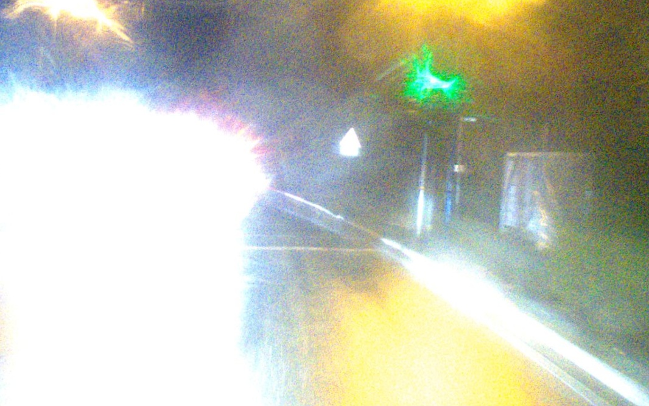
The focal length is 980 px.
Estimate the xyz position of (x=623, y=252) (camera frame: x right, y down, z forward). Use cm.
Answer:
(337, 53, 1098)

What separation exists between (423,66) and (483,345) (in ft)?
107

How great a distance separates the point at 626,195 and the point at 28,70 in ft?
62.3

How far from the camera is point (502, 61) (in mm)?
30004

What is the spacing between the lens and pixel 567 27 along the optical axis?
2989 cm

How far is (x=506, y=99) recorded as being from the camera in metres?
31.4

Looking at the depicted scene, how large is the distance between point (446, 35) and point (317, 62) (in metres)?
7.26

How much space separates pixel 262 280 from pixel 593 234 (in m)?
4.47

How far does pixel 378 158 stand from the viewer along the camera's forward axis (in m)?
40.9

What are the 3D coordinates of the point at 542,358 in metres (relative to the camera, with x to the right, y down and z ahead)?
(1.79, 1.21, 8.07)

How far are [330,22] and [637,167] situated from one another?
97.3 feet

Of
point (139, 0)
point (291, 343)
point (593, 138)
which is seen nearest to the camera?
point (291, 343)

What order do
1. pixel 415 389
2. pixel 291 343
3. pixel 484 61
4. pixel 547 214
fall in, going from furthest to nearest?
1. pixel 484 61
2. pixel 547 214
3. pixel 291 343
4. pixel 415 389

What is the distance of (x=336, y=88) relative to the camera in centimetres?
4079

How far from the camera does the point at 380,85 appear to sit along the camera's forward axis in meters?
40.6

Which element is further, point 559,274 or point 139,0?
point 139,0

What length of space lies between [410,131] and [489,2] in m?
6.29

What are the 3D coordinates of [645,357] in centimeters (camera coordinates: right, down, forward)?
(250, 114, 763)

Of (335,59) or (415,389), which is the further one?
(335,59)

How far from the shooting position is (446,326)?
975 centimetres

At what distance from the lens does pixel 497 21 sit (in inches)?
1392

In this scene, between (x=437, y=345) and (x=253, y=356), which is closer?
(x=253, y=356)

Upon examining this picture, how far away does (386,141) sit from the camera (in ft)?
134
